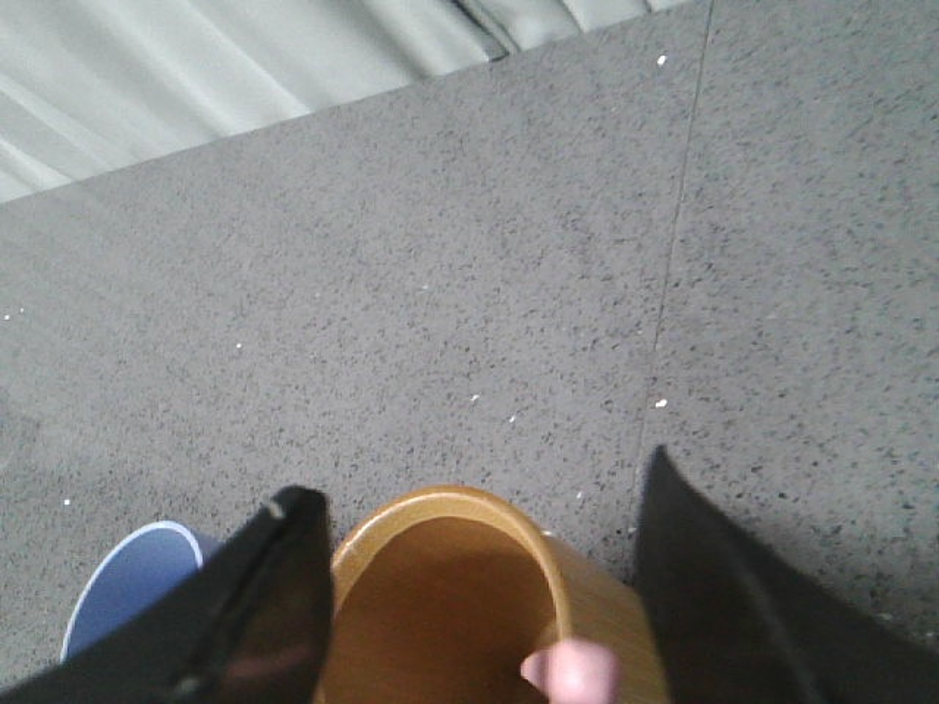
side-to-side offset of the blue cup from fingertips 134 mm to the left
Along the approach axis, how far is the blue cup ahead of the jaws? approximately 161 mm
